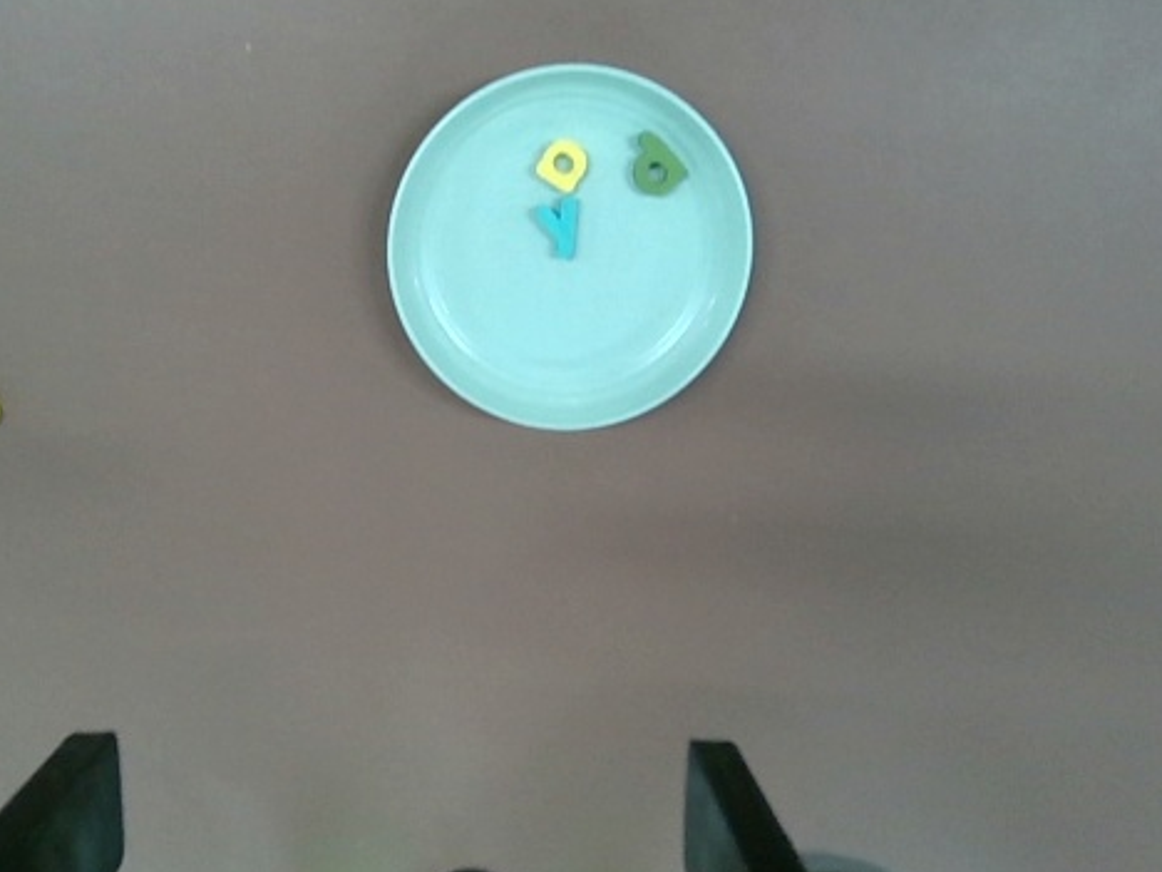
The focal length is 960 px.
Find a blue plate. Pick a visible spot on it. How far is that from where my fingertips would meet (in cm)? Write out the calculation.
Where the fingertips would meet: at (412, 761), depth ~ 16.4 cm
Blue plate: at (549, 339), depth ~ 56.0 cm
Ahead = object depth - fingertip depth = 56.0 - 16.4 = 39.6 cm
Right of the fingertips ~ 5.4 cm
Down from the fingertips ~ -10.2 cm
Distance = sqrt(ahead**2 + right**2 + down**2) = sqrt(39.6**2 + 5.4**2 + (-10.2)**2) = 41.2 cm
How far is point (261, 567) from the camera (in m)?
0.614
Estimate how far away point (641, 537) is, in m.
0.601
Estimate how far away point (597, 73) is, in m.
0.497
